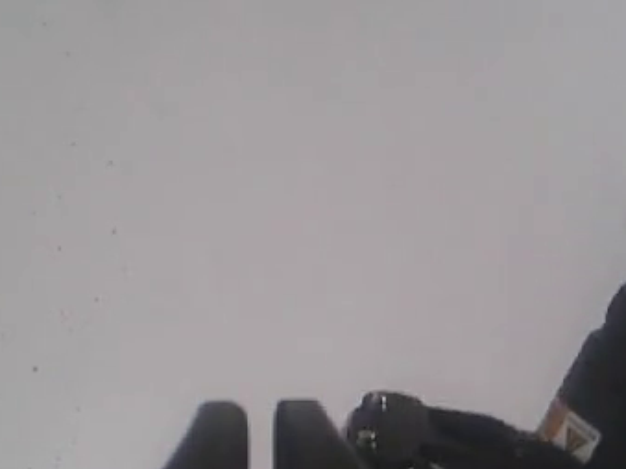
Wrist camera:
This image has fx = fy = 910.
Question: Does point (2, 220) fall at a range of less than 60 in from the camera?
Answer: yes

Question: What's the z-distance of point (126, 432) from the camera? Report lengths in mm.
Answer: about 629 mm

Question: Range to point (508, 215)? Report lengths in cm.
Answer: about 75.9 cm

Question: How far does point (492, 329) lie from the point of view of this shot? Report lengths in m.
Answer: about 0.760 m

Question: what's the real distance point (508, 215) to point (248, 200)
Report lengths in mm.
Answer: about 231 mm

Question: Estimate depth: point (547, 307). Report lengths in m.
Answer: about 0.783 m

